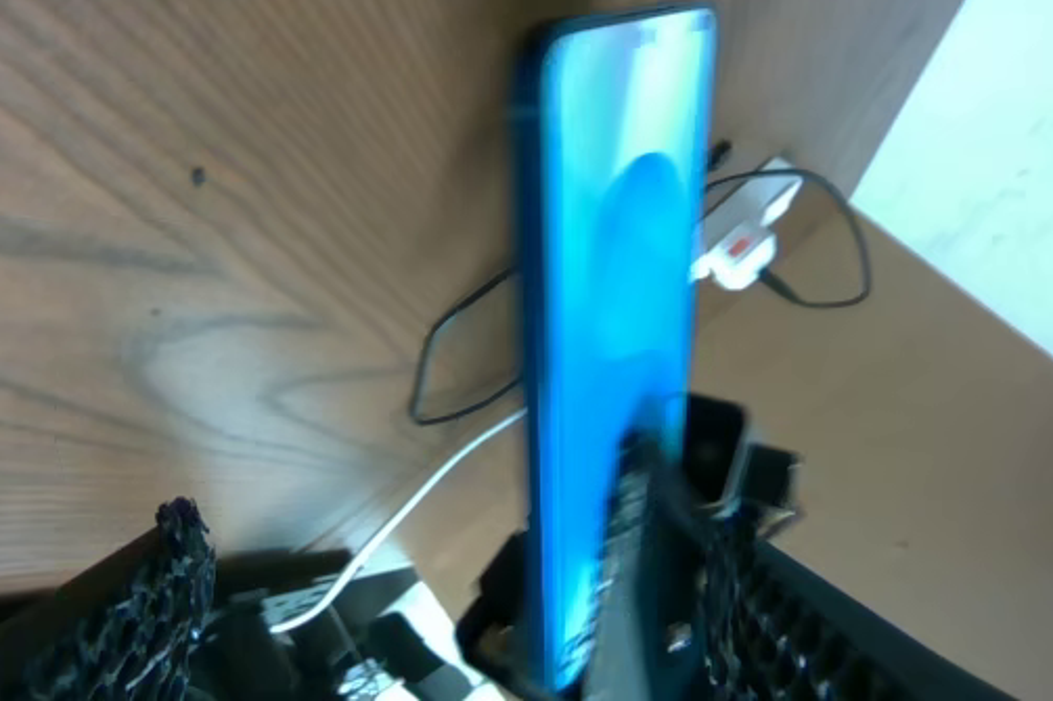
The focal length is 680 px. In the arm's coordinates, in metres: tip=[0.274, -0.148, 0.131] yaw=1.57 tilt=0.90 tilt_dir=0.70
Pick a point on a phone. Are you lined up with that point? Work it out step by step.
Phone: at (612, 93)
Going straight down, the gripper lands at: (47, 23)
Offset right in the image ≈ 0.070 m
Offset up in the image ≈ 0.012 m (measured parallel to the ground, though from here the point appears below the landing spot)
Image right, in the arm's axes = (cos(yaw), sin(yaw)) = (cos(1.57), sin(1.57)) = (0.001, 1.000)
Image up, in the arm's axes = (-sin(yaw), cos(yaw)) = (-1.000, 0.001)
Move = offset right × image right + offset up × image up = 0.070 × (0.001, 1.000) + 0.012 × (-1.000, 0.001) = (-0.012, 0.070) m
Goal = tip + move = (0.274, -0.148) + (-0.012, 0.070) = (0.262, -0.078) m
Distance to move = √((-0.012)² + 0.070²) = 0.071 m
Lined up (within 0.02 m)? 0.071 ≥ 0.02, so no
